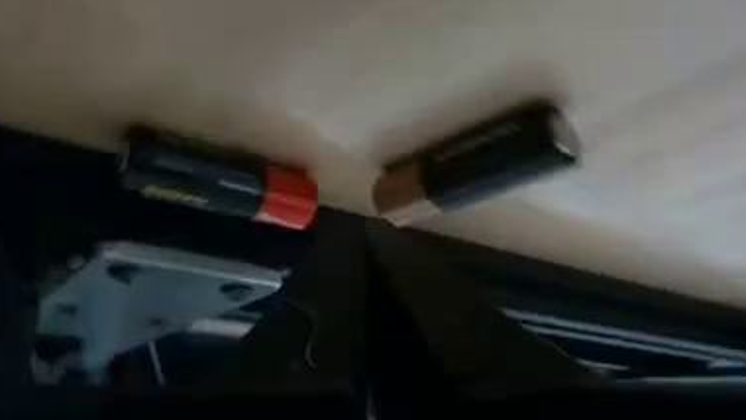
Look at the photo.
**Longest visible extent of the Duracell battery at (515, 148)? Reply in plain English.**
Estimated 5cm.

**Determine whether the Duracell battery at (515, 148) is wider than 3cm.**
no

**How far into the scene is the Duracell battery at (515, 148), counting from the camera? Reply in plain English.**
Roughly 13cm.

